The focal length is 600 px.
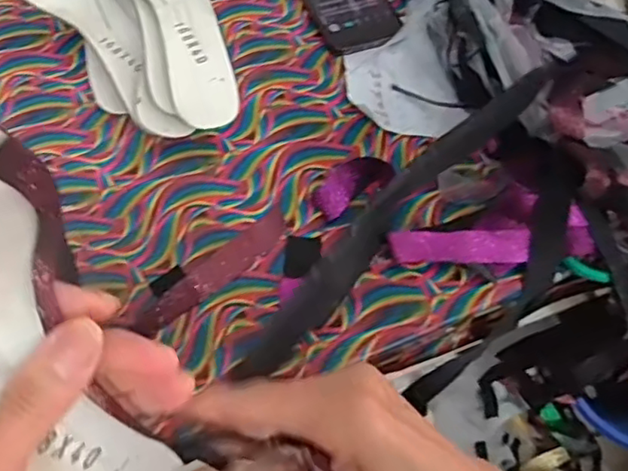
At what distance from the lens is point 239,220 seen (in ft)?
1.509

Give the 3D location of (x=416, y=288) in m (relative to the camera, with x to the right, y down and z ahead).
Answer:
(0.073, 0.036, 0.470)

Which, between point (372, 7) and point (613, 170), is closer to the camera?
point (613, 170)

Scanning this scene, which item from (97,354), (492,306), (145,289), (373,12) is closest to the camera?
(97,354)

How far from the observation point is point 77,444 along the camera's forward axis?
0.783ft

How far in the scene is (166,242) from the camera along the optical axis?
0.444m

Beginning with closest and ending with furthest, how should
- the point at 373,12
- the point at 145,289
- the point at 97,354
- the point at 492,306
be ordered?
the point at 97,354 < the point at 145,289 < the point at 492,306 < the point at 373,12

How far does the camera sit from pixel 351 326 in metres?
0.451

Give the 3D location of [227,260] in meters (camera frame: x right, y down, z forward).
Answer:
(-0.066, 0.017, 0.446)

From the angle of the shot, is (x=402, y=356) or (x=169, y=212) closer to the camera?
(x=169, y=212)

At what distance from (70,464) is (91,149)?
0.282 meters

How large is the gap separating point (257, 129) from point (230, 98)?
37 millimetres

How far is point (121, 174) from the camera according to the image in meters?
0.457

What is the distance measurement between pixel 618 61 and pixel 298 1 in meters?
0.270

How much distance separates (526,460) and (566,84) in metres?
0.874

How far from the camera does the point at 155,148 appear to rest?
1.545 feet

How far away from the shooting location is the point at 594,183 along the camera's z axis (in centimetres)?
46.8

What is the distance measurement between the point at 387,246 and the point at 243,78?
18.7cm

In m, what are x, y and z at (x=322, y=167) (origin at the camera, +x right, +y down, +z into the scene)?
(0.005, -0.056, 0.491)

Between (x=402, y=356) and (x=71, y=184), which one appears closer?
(x=71, y=184)

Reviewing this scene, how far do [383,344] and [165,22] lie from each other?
0.302 m

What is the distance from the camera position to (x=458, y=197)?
51.2cm

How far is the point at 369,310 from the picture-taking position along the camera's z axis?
0.457 meters
